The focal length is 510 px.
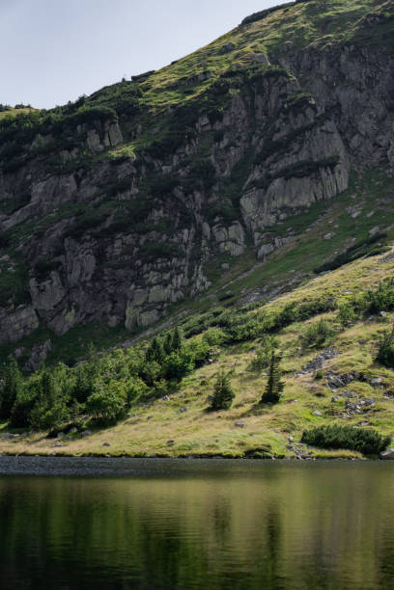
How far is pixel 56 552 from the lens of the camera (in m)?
25.4

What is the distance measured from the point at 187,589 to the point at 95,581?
389 cm

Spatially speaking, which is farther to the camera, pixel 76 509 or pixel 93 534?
pixel 76 509

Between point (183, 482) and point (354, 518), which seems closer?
point (354, 518)

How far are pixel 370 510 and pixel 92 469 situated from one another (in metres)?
44.3

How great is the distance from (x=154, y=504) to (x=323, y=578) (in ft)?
69.8

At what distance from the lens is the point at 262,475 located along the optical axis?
6212 centimetres

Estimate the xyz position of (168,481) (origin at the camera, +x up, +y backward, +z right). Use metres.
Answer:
(-20.89, -56.94, -3.18)

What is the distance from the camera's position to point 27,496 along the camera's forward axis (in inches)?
1772

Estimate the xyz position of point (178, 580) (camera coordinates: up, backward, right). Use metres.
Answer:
(-12.23, -21.75, -0.80)

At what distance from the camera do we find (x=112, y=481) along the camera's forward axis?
57.7 metres

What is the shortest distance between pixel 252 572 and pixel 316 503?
20.6 metres

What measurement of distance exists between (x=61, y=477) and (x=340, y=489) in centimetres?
3330

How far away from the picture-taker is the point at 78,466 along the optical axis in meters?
78.1

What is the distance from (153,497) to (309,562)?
22.5 meters

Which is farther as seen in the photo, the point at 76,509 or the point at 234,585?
the point at 76,509

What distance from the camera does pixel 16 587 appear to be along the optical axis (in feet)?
66.9

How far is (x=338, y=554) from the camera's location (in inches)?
1029

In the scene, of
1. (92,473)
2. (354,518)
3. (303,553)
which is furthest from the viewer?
(92,473)

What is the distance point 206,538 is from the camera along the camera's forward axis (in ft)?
95.8

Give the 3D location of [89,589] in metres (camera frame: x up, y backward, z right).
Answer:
(-11.64, -20.09, -4.25)

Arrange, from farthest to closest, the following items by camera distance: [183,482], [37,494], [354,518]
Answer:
[183,482]
[37,494]
[354,518]

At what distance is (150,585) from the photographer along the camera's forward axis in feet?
68.4
